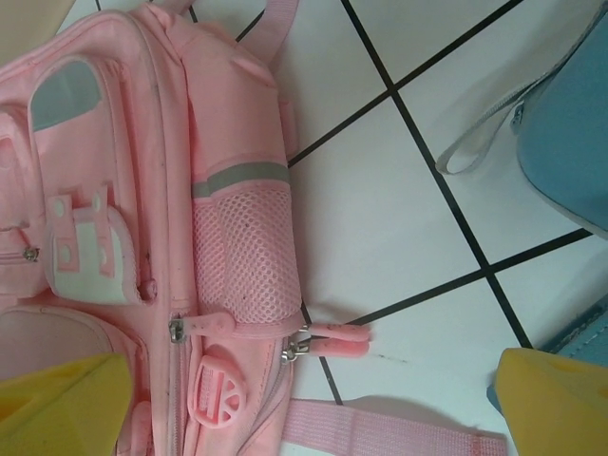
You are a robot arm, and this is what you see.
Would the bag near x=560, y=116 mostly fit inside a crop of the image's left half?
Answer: no
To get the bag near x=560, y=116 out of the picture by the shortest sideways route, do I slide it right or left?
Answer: right
